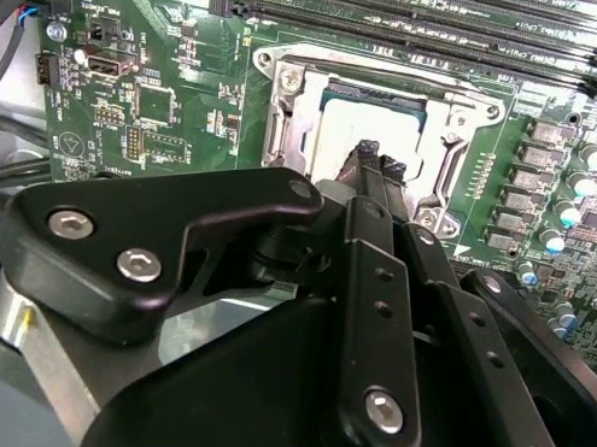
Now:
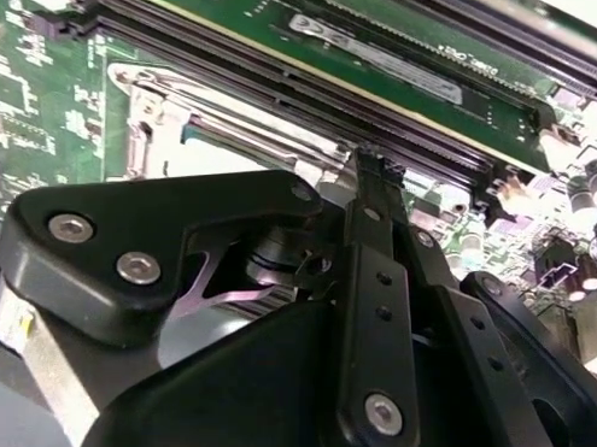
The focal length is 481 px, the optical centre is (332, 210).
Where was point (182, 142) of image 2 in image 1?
[321, 109]
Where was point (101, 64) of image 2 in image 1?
[246, 54]
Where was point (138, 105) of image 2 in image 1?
[281, 80]
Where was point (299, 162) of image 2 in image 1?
[430, 102]
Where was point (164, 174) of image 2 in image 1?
[302, 147]
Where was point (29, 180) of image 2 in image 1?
hidden
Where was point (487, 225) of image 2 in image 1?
out of view
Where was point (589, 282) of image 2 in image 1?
out of view
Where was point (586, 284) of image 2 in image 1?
out of view
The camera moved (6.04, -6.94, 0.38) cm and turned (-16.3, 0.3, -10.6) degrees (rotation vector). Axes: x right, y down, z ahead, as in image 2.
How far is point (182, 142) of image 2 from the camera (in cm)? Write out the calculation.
Match in image 1: (321, 109)
Lens distortion: small
Without the rotation = (321, 109) rotated by (16.3, -0.3, 10.6) degrees = (352, -47)
Disparity in y = -47 - 142 = -189 px
Pixels from centre = -47 - 210 = -257 px
Depth = (focal length * move down - pixels from centre * move ahead) / disparity = (481 * (-6.94) - (-257) * 0.38) / (-189) = (-3338.14 - (-97.66)) / (-189) = -3240.48 / (-189) = 17.1 cm
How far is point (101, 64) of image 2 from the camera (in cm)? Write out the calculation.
Match in image 1: (246, 54)
Lens distortion: small
Without the rotation = (246, 54) rotated by (16.3, -0.3, 10.6) degrees = (279, -134)
Disparity in y = -134 - 64 = -198 px
Pixels from centre = -134 - 210 = -344 px
Depth = (focal length * move down - pixels from centre * move ahead) / disparity = (481 * (-6.94) - (-344) * 0.38) / (-198) = (-3338.14 - (-130.72)) / (-198) = -3207.42 / (-198) = 16.2 cm
